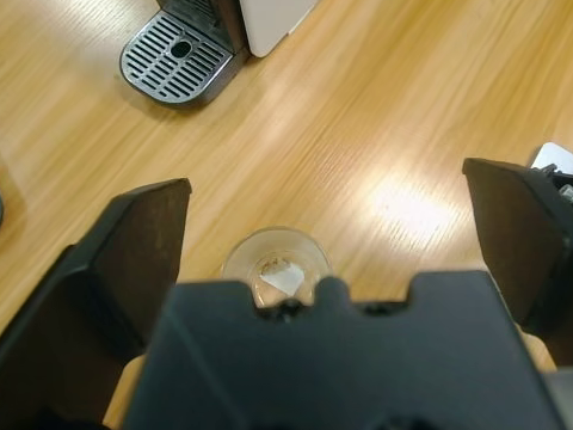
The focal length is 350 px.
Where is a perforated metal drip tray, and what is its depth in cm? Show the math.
Position in the image: (177, 66)
Opposite edges: (131, 42), (223, 87)
Apparent span = sqrt((223 - 131)^2 + (87 - 42)^2) = 102 px
Real span: about 8.9 cm
Distance = focal length * real span / apparent span = 350 * 8.9 / 102 = 30.5 cm
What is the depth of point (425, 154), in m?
0.338
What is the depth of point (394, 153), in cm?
33.7
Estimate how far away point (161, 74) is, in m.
0.312
